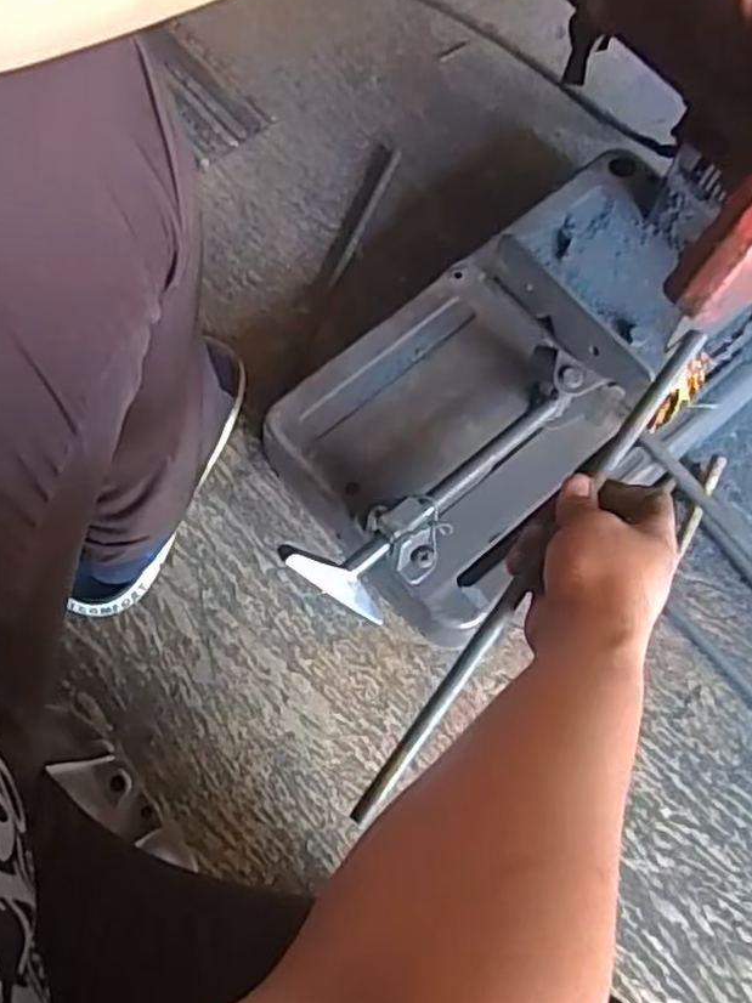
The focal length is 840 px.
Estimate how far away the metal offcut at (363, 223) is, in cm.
83.6
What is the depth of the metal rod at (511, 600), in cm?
47.2
